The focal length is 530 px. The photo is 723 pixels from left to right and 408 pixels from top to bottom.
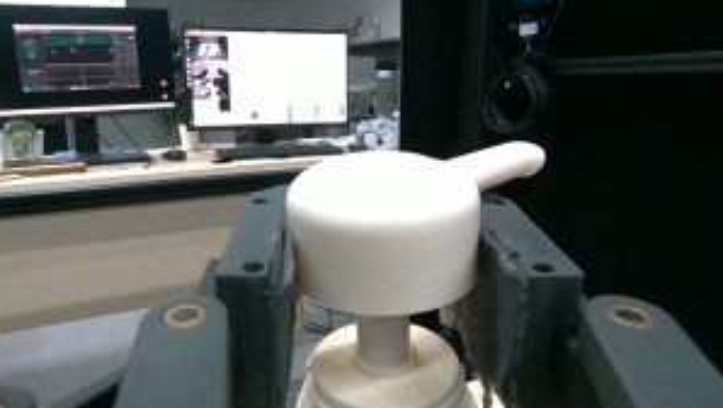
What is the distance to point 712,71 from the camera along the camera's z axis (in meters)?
0.985

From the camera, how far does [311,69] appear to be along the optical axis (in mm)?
1907

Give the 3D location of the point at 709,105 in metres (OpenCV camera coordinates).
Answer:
(0.655, -0.186, 1.019)

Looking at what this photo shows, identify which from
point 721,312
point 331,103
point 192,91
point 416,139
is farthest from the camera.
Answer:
point 331,103

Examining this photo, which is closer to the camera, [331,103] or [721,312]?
[721,312]

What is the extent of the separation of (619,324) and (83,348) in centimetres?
225.9

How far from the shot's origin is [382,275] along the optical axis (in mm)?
83

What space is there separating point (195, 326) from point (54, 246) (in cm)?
158.0

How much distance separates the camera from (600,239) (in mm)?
1237

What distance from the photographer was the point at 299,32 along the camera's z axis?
186.7 centimetres

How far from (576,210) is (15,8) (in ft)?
5.533

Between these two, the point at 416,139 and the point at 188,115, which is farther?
the point at 188,115

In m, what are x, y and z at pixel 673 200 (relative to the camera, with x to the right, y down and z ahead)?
(0.631, -0.008, 1.099)

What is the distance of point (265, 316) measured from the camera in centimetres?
7.6

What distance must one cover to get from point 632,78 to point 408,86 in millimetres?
504

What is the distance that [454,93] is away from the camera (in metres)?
1.393

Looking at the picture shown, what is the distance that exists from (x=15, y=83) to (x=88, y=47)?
0.805 ft

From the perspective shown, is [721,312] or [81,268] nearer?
[721,312]

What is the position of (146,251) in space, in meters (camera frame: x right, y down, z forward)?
(-0.642, 0.141, 1.541)

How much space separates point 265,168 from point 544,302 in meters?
1.161

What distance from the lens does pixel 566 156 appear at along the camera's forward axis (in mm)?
1270

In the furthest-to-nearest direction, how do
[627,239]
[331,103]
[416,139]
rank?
[331,103]
[416,139]
[627,239]

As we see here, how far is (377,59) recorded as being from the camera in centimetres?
568.5
